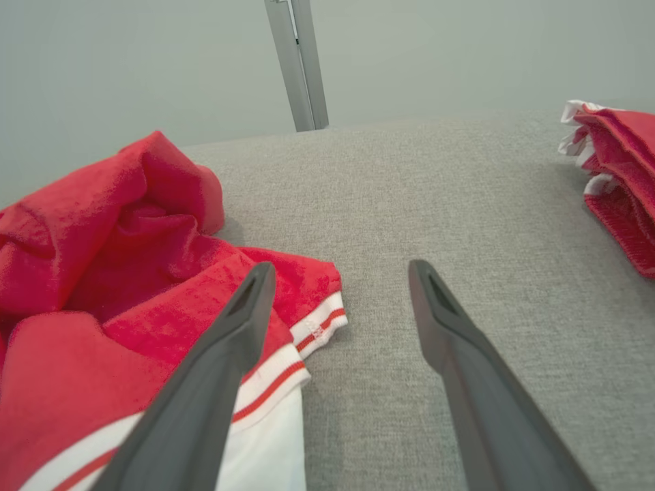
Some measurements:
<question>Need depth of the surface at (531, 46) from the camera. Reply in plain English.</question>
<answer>Looking through the camera, the surface at (531, 46) is about 56.8 centimetres away.</answer>
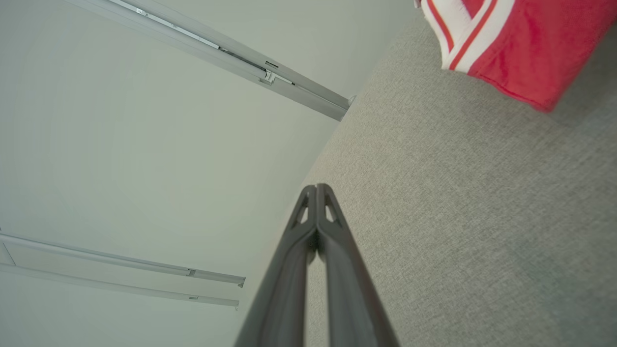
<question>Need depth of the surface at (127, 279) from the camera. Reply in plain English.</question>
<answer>Looking through the camera, the surface at (127, 279) is about 110.5 centimetres away.</answer>
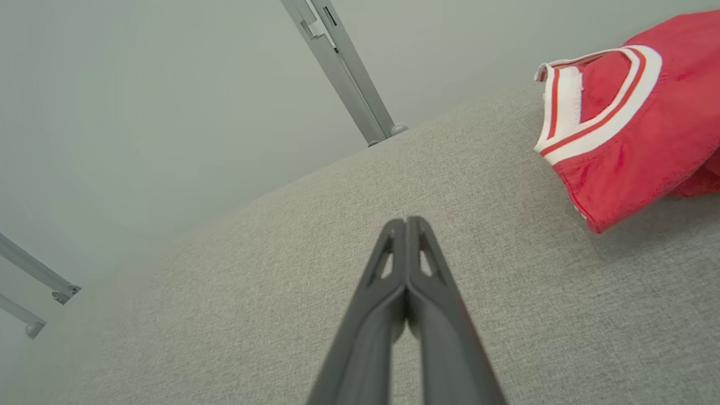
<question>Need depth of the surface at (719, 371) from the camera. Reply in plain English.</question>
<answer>Looking through the camera, the surface at (719, 371) is about 14.6 centimetres away.</answer>
